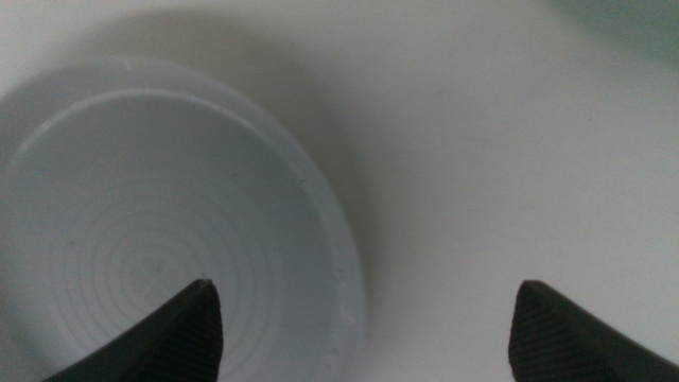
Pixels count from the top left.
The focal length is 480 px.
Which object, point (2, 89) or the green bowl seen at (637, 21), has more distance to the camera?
point (2, 89)
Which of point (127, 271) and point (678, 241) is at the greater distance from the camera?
point (127, 271)
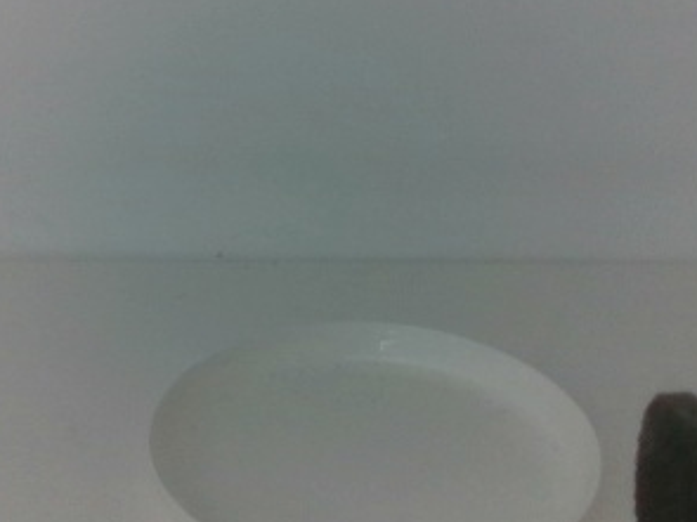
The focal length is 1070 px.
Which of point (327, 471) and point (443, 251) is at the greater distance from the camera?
point (443, 251)
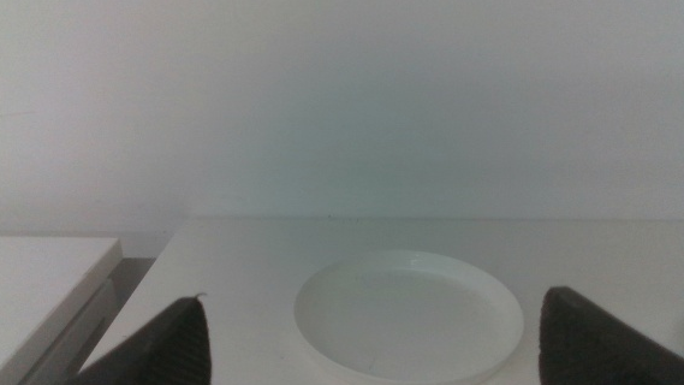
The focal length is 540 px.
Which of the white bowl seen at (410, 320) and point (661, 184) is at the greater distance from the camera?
point (661, 184)
